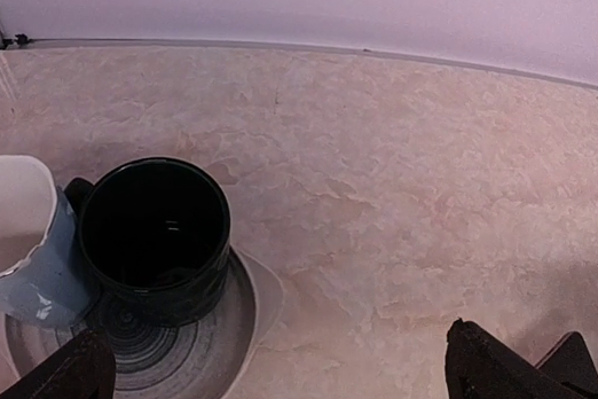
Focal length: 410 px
[request] If I crop the image to keep only what lies left of the gripper, will the pale blue cup located at (x=2, y=239) still be in the crop?
[reply] yes
[request] To give the black mug located at (x=154, y=236) more sideways clearance from the pale blue cup located at (x=2, y=239), which way should the black mug located at (x=154, y=236) be slid in the image, left or right?
[reply] right
